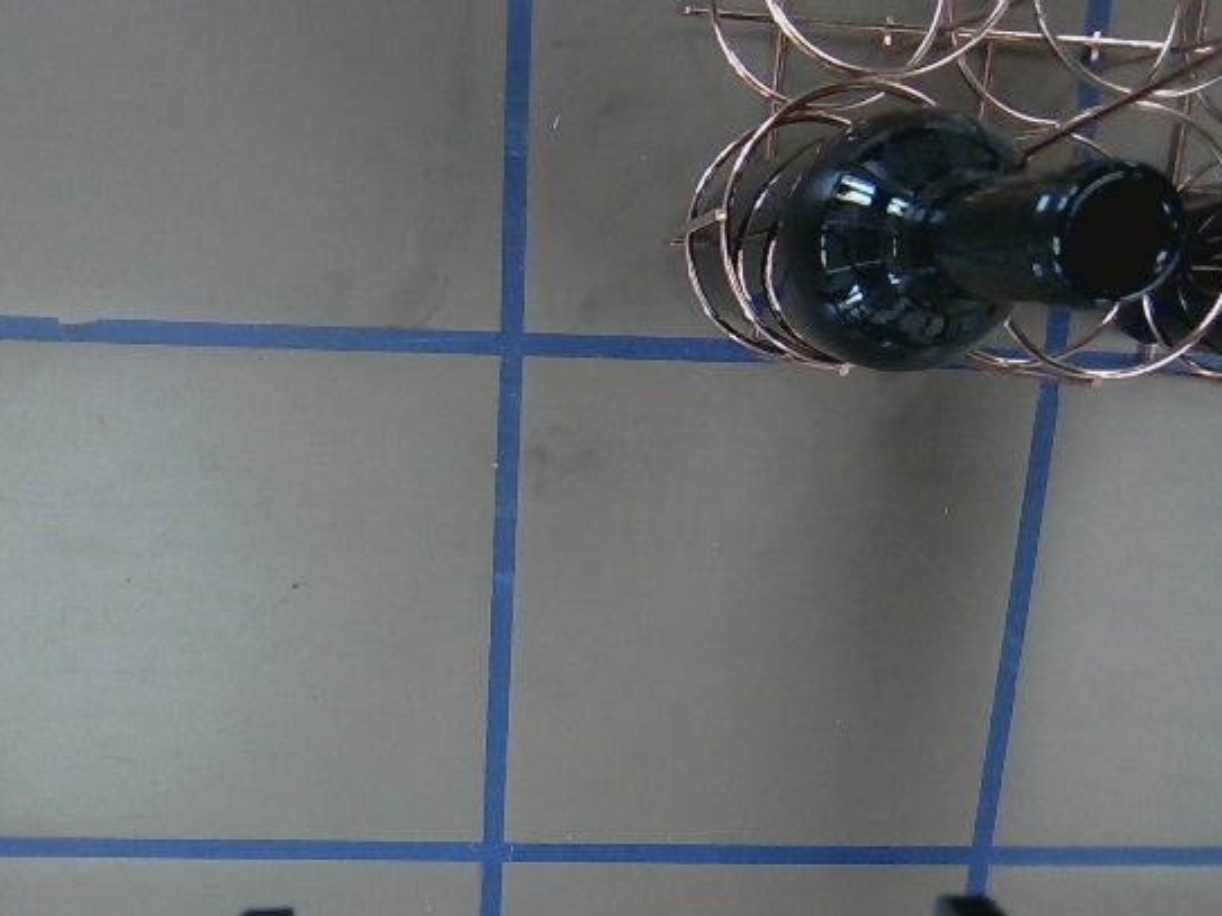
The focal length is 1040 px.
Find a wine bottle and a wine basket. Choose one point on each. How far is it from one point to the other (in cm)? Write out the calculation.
Wine bottle: pixel (919, 226), depth ≈ 25.9 cm
Wine basket: pixel (1189, 66), depth ≈ 30.9 cm
Gap in the image plane ≈ 11.8 cm
Depth gap = 30.9 − 25.9 = 5.0 cm
Total distance = √(gap in the image plane² + depth gap²) = √(11.8² + 5.0²) = 12.8 cm
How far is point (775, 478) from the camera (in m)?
0.460
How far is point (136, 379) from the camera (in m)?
0.440
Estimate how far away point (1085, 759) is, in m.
0.497
